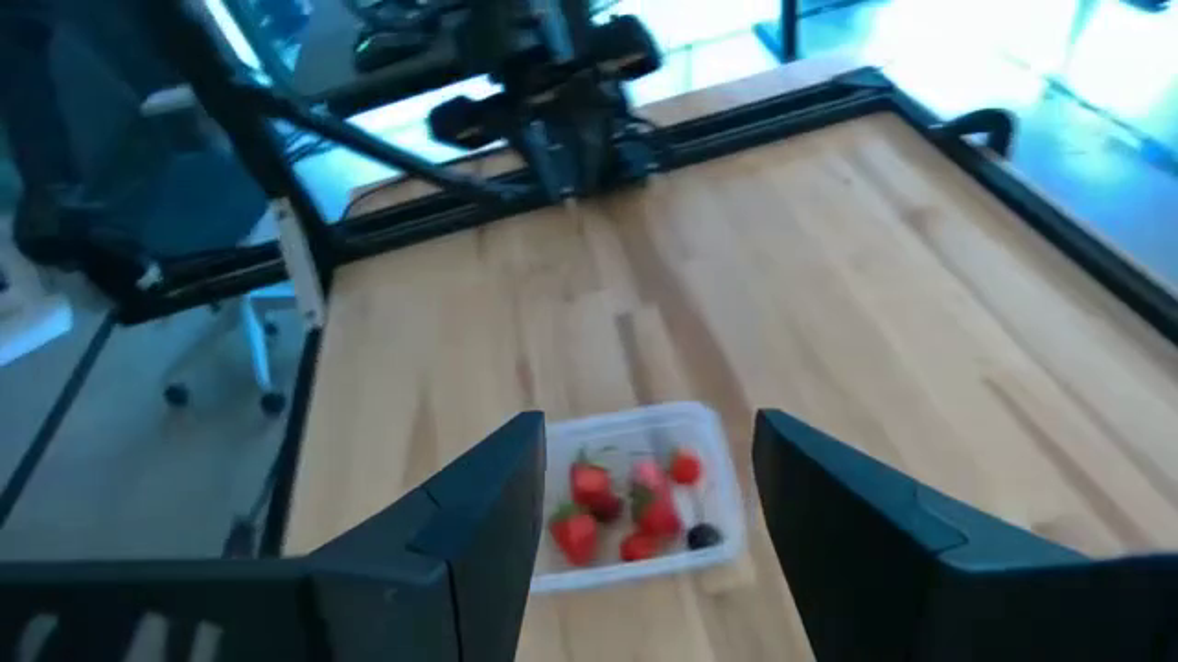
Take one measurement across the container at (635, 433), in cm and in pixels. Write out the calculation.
Real span ≈ 12.1 cm
Opposite edges: (614, 415), (641, 578)
Span in pixels = √((641 − 614)² + (578 − 415)²) = 165 px
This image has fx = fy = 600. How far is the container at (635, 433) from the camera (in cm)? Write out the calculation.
Depth = focal length × real span / span in pixels = 600 × 12.1 / 165 = 44.0 cm
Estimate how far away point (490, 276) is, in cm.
69.3
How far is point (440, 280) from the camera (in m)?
0.708
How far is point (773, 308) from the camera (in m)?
0.581
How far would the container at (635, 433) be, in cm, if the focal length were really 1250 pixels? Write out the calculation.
Depth = focal length × real span / span in pixels = 1250 × 12.1 / 165 = 91.7 cm
